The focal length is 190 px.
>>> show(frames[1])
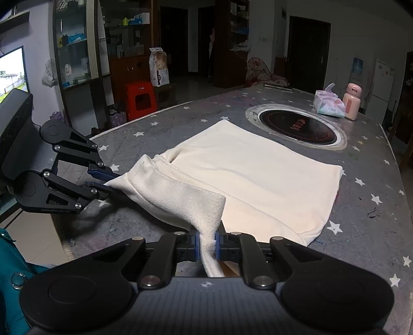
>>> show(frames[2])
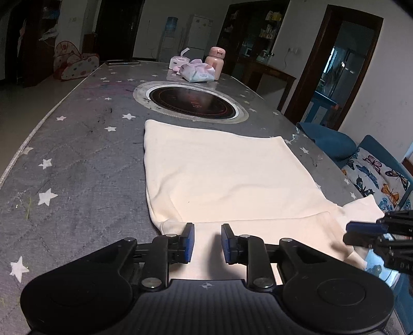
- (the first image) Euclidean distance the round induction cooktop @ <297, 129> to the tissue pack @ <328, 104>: 26 centimetres
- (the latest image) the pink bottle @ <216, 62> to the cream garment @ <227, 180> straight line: 66 centimetres
